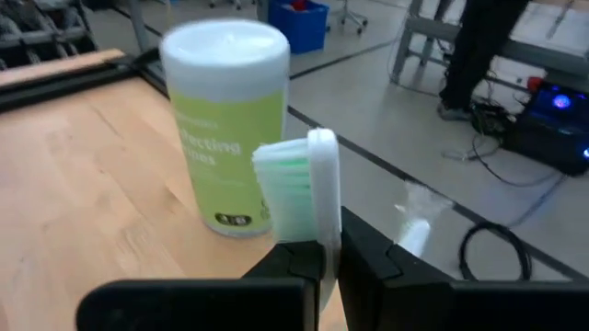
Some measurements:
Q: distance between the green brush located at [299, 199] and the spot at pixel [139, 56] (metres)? 0.68m.
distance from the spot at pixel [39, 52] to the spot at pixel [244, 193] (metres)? 2.14m.
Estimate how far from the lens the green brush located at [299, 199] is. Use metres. 0.08m.
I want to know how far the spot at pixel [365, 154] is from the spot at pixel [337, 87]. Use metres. 0.84m.
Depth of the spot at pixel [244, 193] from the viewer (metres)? 0.30m.
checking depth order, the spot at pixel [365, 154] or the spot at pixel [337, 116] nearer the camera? The spot at pixel [365, 154].
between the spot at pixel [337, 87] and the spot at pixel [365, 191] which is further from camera The spot at pixel [337, 87].
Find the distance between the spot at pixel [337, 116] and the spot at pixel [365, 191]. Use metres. 0.73m.
